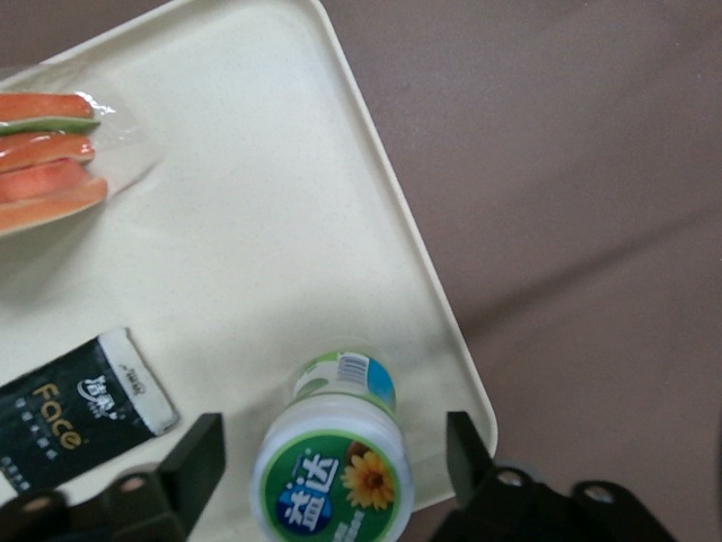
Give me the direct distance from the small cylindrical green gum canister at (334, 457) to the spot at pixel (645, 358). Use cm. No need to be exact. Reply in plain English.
Measured in 3D, the distance from the small cylindrical green gum canister at (334, 457) to the spot at pixel (645, 358) is 17 centimeters.
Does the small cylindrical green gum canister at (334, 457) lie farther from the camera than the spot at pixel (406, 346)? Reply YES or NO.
NO
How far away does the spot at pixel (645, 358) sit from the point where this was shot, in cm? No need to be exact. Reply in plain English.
The range from the camera to the spot at pixel (645, 358) is 22 centimeters.
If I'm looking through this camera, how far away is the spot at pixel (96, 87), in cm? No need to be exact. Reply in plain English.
The estimated depth of the spot at pixel (96, 87) from the camera is 21 centimeters.
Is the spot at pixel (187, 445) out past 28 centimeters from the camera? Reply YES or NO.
NO
